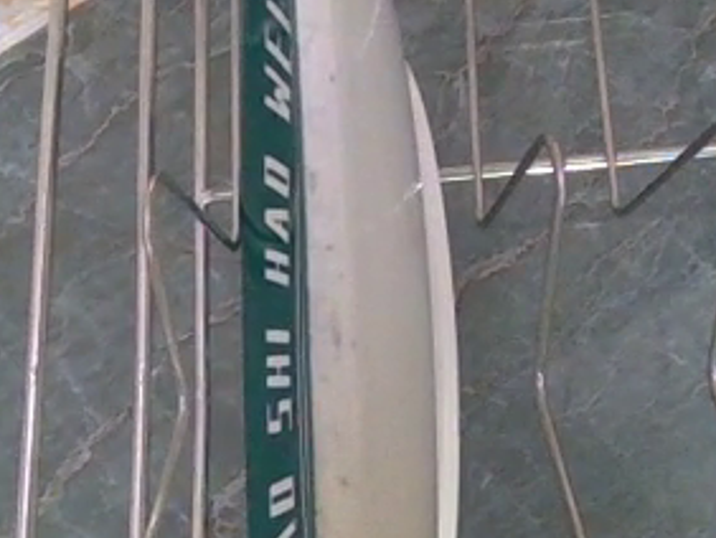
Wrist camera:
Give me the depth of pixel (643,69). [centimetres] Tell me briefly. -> The depth of pixel (643,69) is 25.7 cm.
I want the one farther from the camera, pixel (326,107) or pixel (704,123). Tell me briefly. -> Looking at pixel (326,107) and pixel (704,123), the one further back is pixel (704,123).
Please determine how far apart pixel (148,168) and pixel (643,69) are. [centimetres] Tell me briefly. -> The segment joining pixel (148,168) and pixel (643,69) has a length of 13.6 cm.
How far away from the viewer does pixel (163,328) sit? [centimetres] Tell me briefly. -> Relative to the camera, pixel (163,328) sits at a depth of 27.0 cm.
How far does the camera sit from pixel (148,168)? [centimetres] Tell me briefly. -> The range from the camera to pixel (148,168) is 27.6 cm.
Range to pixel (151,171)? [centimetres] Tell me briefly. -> The camera sees pixel (151,171) at a depth of 27.8 cm.
